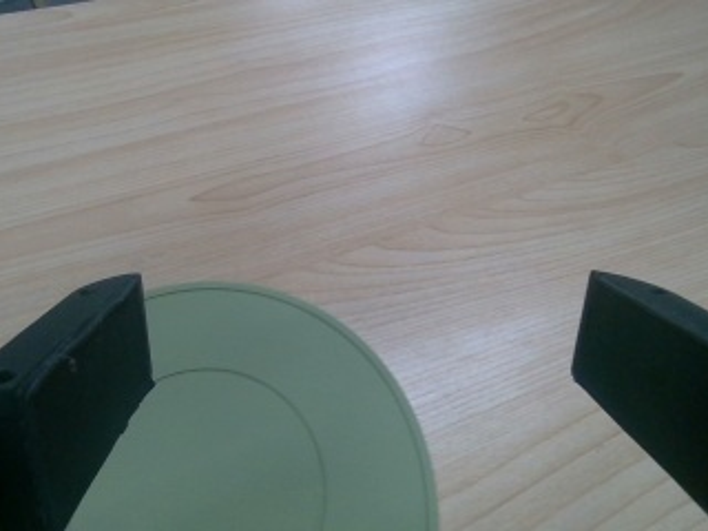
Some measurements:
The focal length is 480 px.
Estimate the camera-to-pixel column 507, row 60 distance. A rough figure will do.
32 centimetres
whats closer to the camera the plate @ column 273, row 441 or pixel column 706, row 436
pixel column 706, row 436
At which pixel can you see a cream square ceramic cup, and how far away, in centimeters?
cream square ceramic cup not visible
